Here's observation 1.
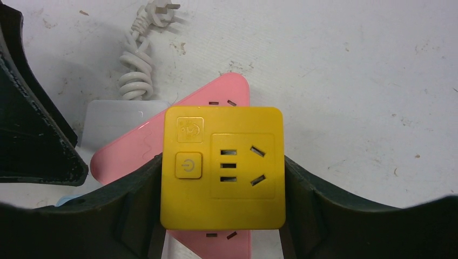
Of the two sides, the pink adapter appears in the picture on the left.
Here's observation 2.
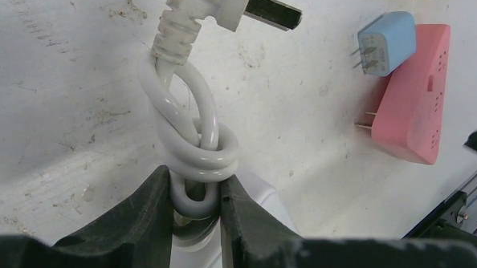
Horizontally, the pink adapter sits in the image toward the right.
